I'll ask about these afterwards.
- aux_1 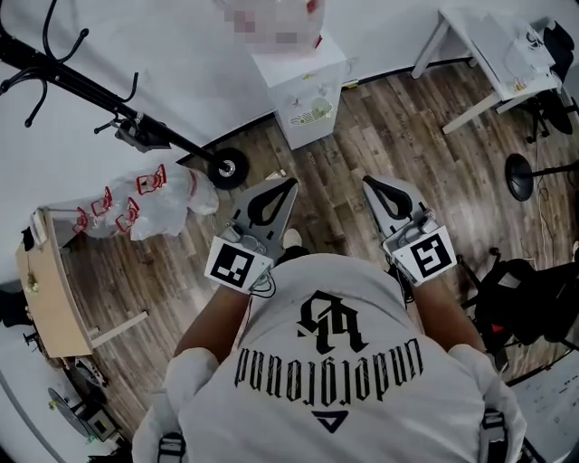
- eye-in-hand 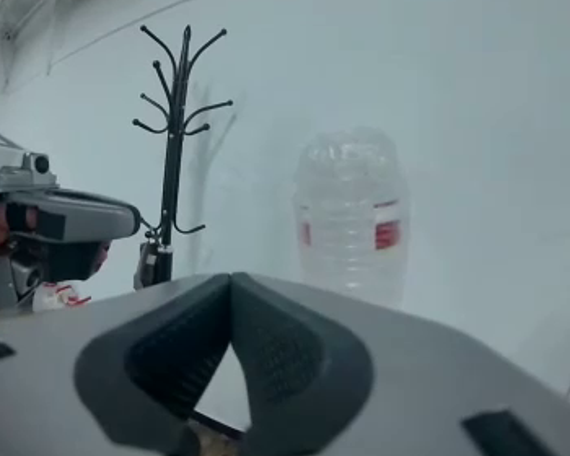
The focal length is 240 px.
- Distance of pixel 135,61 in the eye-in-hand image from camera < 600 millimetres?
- No
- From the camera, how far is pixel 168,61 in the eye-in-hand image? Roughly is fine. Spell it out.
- Eight hundred ninety-four millimetres
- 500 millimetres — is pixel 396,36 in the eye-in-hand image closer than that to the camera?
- No
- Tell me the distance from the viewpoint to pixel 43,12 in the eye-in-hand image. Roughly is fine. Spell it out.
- One thousand two hundred seven millimetres
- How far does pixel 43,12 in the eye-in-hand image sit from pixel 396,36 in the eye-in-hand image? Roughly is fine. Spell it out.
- Three thousand six hundred forty-one millimetres
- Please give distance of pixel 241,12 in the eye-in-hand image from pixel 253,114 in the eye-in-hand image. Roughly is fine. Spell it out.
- Four hundred ninety-nine millimetres
